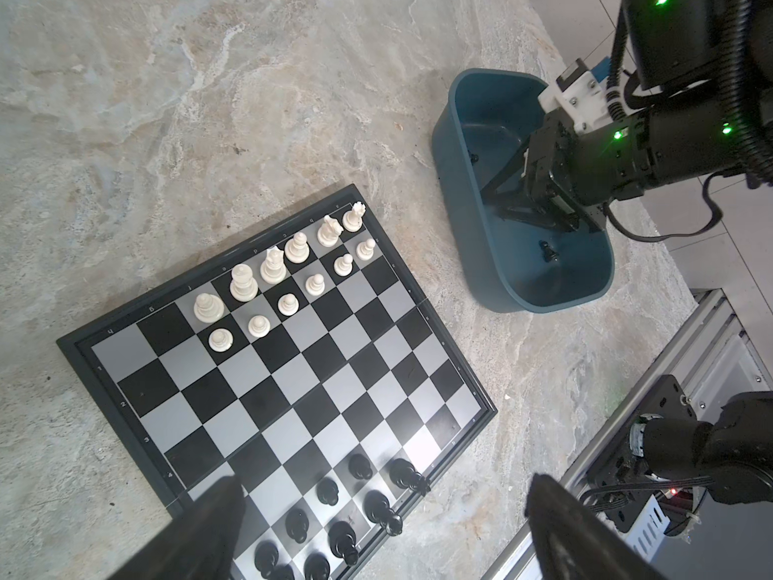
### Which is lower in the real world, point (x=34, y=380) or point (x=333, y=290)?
It's point (x=34, y=380).

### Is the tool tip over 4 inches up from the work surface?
yes

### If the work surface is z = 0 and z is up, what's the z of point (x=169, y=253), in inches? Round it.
Its height is 0 inches.

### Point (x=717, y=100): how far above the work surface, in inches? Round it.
Its height is 8 inches.

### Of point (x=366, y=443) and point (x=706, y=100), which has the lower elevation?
It's point (x=366, y=443).

